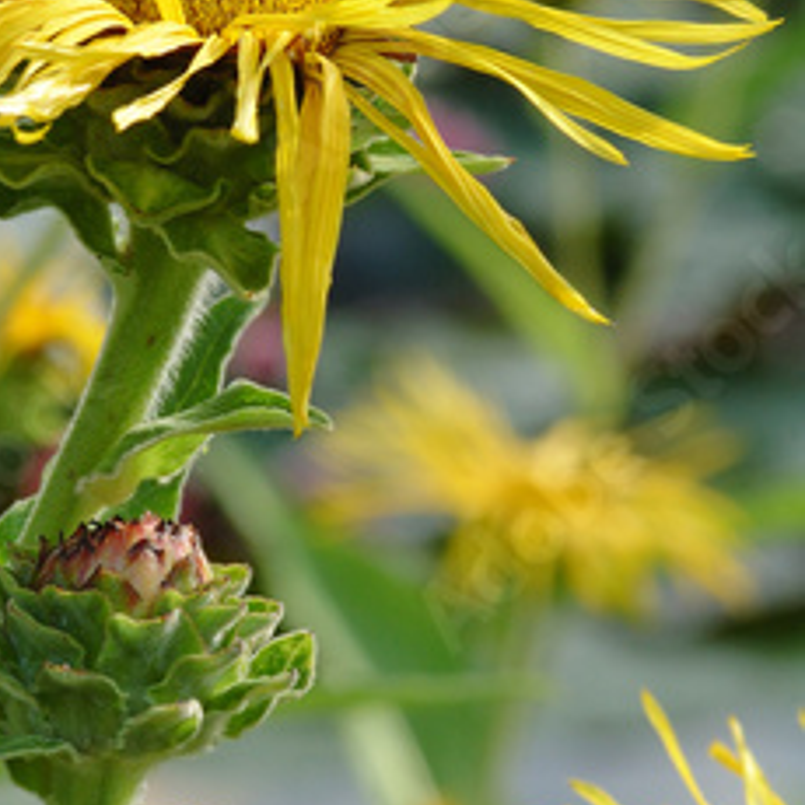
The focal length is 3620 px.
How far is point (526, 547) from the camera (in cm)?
63.3
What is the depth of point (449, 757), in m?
0.64
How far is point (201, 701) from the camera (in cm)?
28.3
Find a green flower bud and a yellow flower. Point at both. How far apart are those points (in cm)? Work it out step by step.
Green flower bud: pixel (113, 652), depth ≈ 28.0 cm
Yellow flower: pixel (533, 495), depth ≈ 64.9 cm
Offset across the image ≈ 6.4 cm
Depth offset = 64.9 − 28.0 = 36.9 cm
Straight-line distance = √(offset across the image² + depth offset²) = √(6.4² + 36.9²) = 37.5 cm
